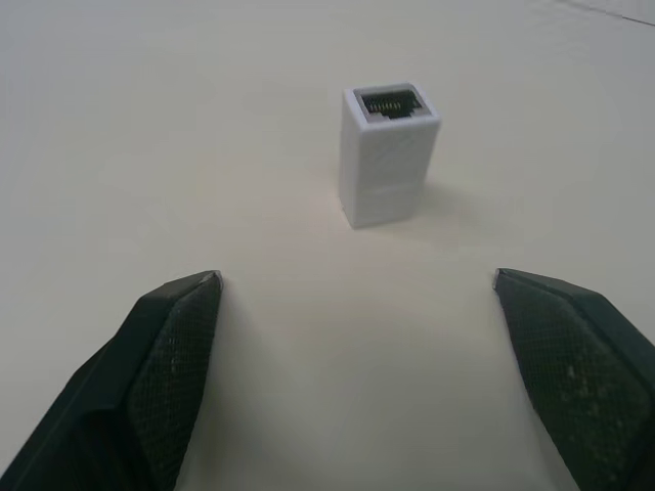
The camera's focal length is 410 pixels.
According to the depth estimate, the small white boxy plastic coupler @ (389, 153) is 3.8 inches from the camera.
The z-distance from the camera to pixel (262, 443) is 3.3 inches.
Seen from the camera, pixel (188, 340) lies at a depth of 3.0 inches.
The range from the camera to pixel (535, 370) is 3.2 inches.
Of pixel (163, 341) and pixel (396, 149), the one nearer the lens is pixel (163, 341).
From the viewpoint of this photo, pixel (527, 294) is 3.3 inches away.
